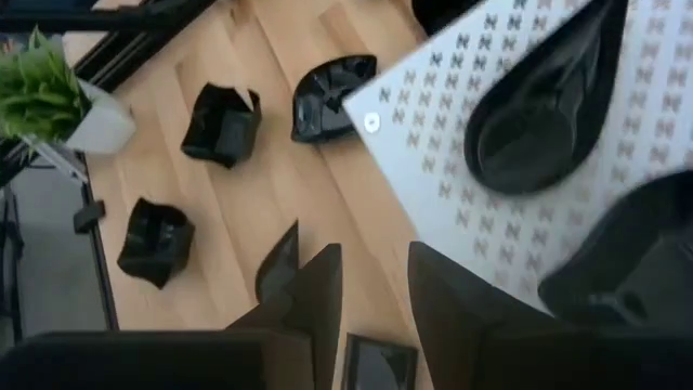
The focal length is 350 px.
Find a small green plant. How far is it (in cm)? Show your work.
Position in the image: (44, 101)
Opposite edges: (45, 38), (45, 141)
Apparent span = 141 - 38 = 103 px
Actual span ≈ 11.3 cm
Depth = focal length * actual span / apparent span = 350 * 11.3 / 103 = 38.4 cm
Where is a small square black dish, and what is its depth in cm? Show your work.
Position in the image: (224, 120)
Opposite edges: (213, 161), (233, 88)
Apparent span = sqrt((233 - 213)^2 + (161 - 88)^2) = 76 px
Actual span ≈ 8.3 cm
Depth = focal length * actual span / apparent span = 350 * 8.3 / 76 = 38.2 cm
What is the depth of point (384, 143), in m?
0.18
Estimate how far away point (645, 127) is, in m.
0.14
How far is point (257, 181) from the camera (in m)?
0.38
